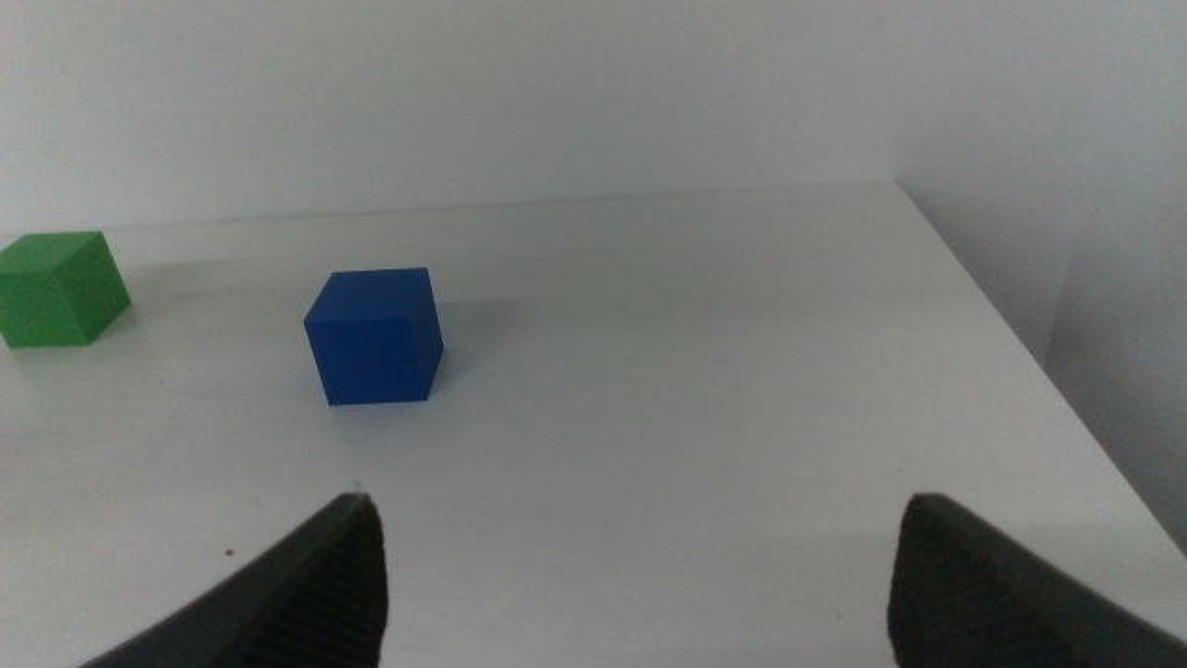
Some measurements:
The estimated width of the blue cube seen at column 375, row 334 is 6.9 cm.
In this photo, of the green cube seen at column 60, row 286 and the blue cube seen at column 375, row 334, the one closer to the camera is the blue cube.
